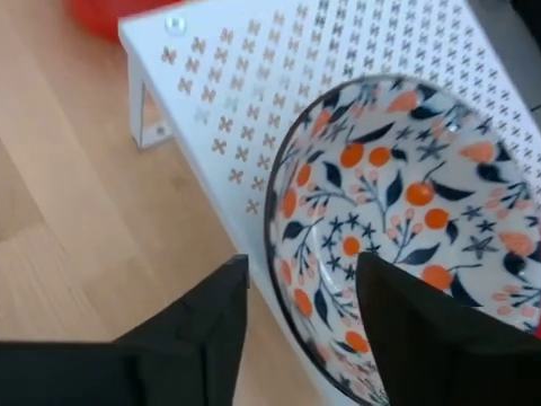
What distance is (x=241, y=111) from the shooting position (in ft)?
0.57

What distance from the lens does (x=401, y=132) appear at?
0.504 feet

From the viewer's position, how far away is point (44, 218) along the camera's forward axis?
257 millimetres

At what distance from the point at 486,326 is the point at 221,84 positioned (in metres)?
0.15

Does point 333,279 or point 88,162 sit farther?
point 88,162

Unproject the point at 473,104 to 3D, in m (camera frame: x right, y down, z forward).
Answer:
(0.127, -0.062, 0.229)

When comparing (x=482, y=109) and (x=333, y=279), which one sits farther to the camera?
(x=482, y=109)

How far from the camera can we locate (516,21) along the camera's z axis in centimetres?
186.7

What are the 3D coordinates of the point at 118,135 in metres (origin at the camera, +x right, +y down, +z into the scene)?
(-0.120, -0.053, 0.286)

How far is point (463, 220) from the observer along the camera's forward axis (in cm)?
16.2

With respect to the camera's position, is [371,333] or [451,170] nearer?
[371,333]

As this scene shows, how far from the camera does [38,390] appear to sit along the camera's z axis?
3.5 cm

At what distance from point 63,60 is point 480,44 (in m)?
0.30

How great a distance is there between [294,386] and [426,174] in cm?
21.5

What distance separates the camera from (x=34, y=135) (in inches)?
10.44

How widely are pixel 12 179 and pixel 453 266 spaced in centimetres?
28.5

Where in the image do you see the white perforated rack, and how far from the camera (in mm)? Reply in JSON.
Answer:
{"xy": [239, 102], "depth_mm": 175}

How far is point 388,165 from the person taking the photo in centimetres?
16.4
